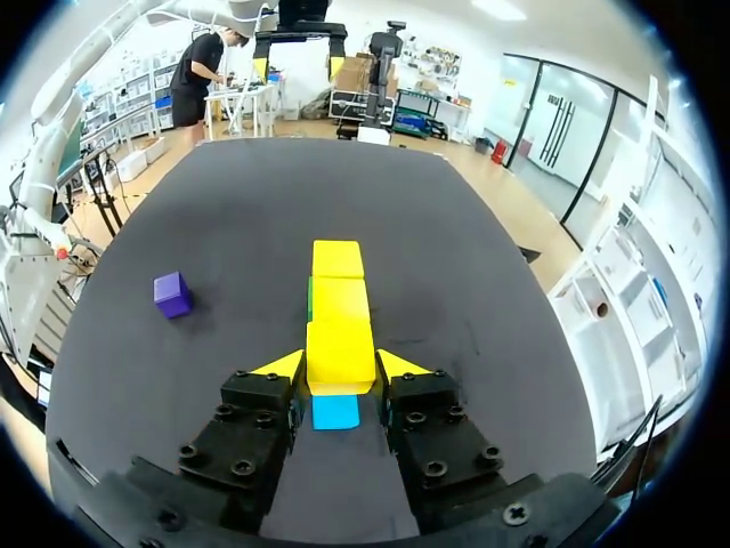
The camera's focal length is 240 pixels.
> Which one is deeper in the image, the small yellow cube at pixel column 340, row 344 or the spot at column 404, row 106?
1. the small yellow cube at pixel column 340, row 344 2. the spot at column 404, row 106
2
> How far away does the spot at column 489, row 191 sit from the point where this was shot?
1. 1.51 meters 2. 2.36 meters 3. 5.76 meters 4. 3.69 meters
2
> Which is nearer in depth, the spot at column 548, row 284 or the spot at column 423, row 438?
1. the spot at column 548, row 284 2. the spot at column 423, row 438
2
